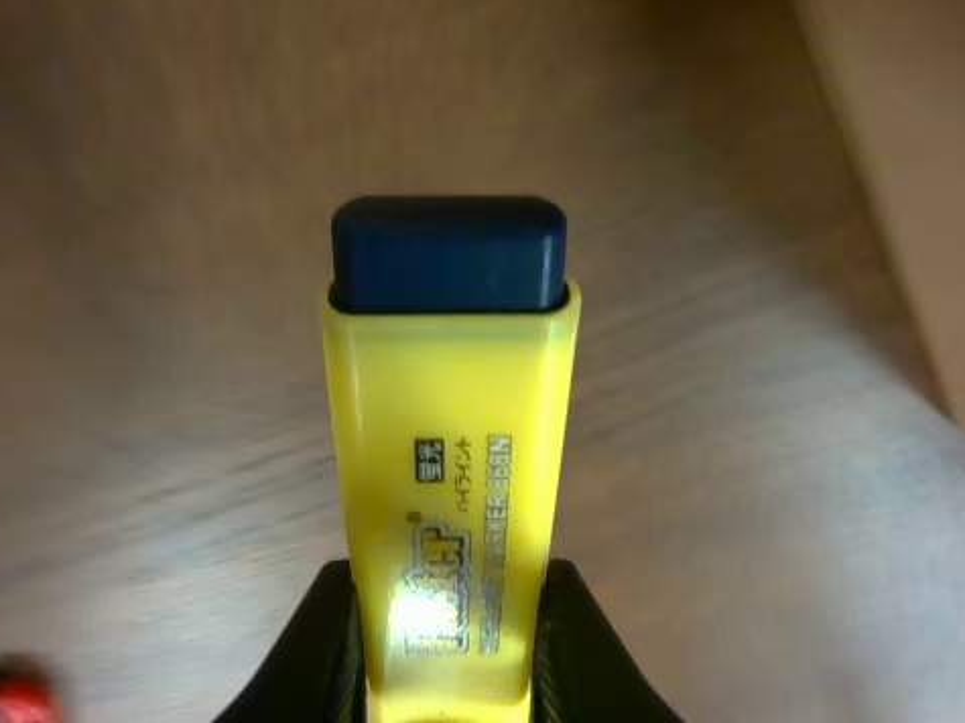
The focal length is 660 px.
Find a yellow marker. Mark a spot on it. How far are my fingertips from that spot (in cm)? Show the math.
Where the fingertips would meet: at (446, 592), depth ≈ 9.5 cm
Yellow marker: at (445, 378), depth ≈ 6.7 cm
Ahead = object depth - fingertip depth = 6.7 - 9.5 = -2.8 cm
Right of the fingertips ≈ 0.0 cm
Down from the fingertips ≈ -3.2 cm
Straight-line distance = √(ahead² + right² + down²) = √((-2.8)² + 0.0² + (-3.2)²) = 4.3 cm
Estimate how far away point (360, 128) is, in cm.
15.1
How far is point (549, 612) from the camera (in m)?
0.077
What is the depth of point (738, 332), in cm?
17.3
